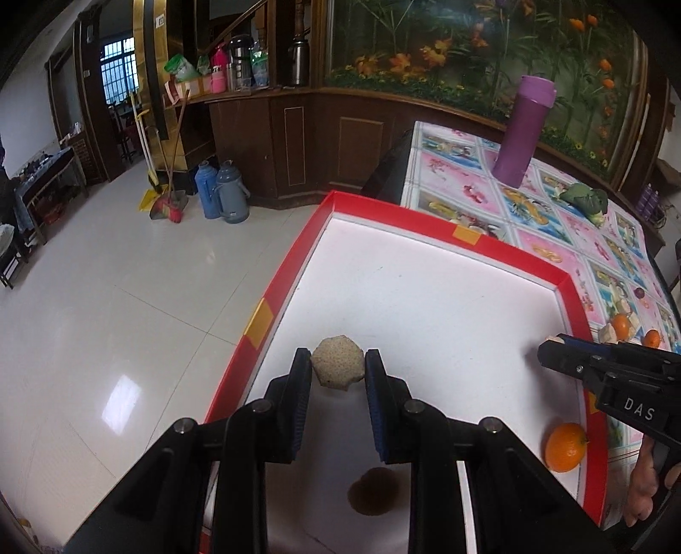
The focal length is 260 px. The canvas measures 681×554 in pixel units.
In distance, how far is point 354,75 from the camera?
1.003 metres

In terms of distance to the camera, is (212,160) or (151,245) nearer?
(151,245)

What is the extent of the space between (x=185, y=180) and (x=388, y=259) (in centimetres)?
196.0

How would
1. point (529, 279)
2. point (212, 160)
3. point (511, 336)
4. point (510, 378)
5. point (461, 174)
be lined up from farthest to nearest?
point (212, 160)
point (461, 174)
point (529, 279)
point (511, 336)
point (510, 378)

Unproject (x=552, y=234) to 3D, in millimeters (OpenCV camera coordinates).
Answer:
(320, -80, 289)

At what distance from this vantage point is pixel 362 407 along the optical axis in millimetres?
133

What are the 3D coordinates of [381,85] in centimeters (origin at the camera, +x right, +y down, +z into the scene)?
(21.1, -99.2, 99.3)

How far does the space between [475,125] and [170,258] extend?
1.755 m

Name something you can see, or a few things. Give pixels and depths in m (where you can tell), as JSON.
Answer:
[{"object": "small brown fruit", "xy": [375, 490], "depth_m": 0.090}, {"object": "tiled floor", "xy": [107, 298]}, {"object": "red-rimmed white tray", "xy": [426, 222], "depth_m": 0.214}, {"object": "beige cut fruit chunk", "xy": [339, 367], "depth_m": 0.116}]

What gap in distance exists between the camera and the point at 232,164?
1369 mm

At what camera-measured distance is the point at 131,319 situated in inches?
39.71

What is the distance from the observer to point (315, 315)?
0.168m

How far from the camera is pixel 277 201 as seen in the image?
149.2 cm

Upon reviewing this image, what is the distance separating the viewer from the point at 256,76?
1073 millimetres

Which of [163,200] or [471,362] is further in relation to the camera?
[163,200]

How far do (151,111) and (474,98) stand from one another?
2.051 metres

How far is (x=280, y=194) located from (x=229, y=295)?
693mm

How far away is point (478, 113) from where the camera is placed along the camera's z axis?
95.0 centimetres
